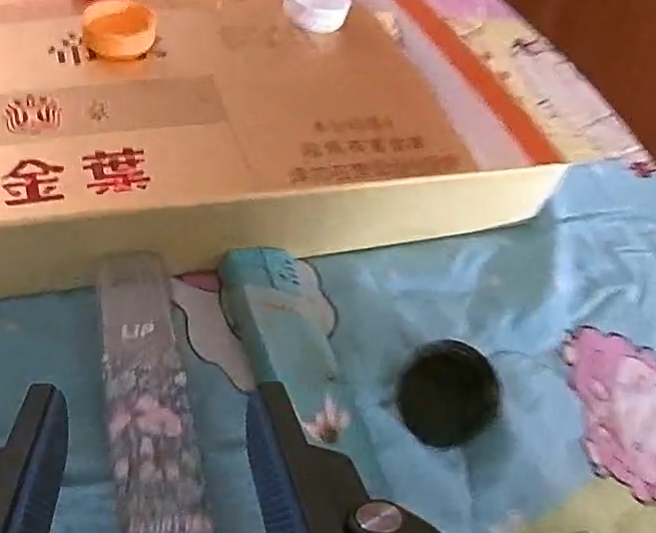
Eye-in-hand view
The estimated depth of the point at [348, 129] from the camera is 240 mm.
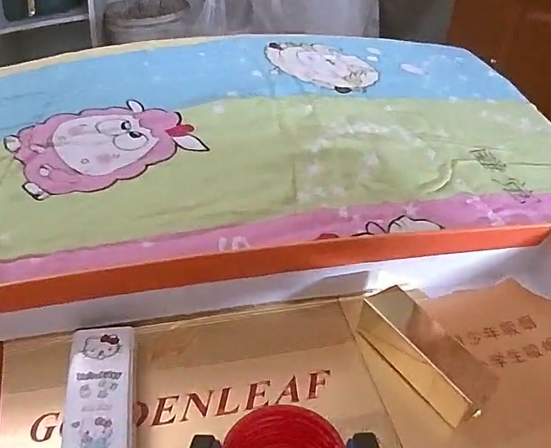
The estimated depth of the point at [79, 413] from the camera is 156 mm.
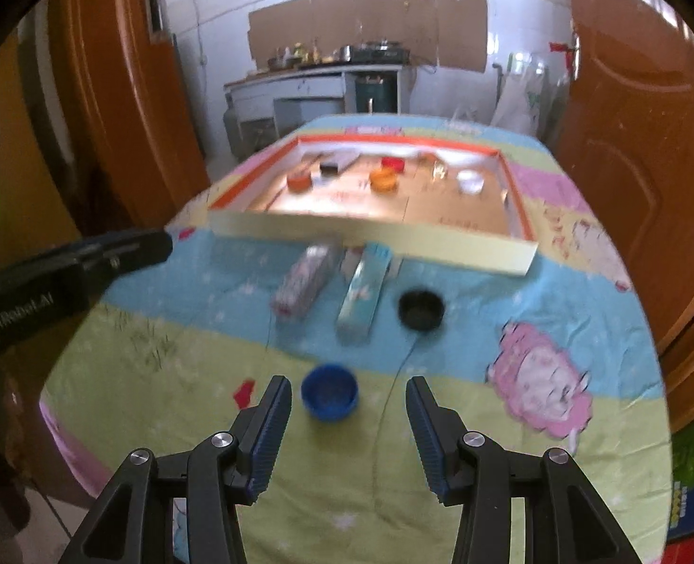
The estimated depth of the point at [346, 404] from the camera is 144 mm.
